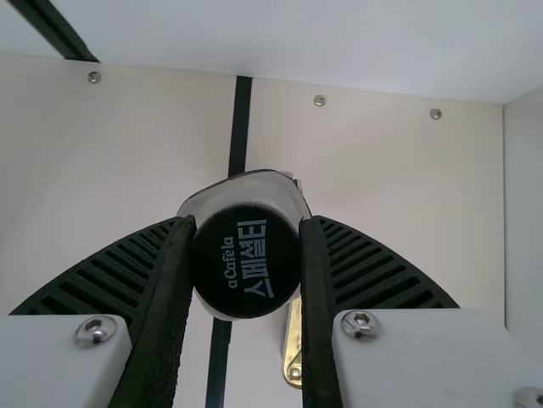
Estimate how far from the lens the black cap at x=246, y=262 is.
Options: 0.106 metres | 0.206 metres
0.106 metres
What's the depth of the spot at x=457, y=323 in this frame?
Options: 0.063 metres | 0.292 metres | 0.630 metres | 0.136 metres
0.063 metres
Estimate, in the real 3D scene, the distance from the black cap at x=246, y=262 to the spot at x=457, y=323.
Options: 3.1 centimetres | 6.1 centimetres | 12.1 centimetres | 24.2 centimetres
6.1 centimetres
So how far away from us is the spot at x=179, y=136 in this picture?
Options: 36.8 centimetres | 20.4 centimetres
36.8 centimetres
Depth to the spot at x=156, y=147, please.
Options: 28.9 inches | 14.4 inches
14.4 inches
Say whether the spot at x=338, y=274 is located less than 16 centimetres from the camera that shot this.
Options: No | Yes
Yes
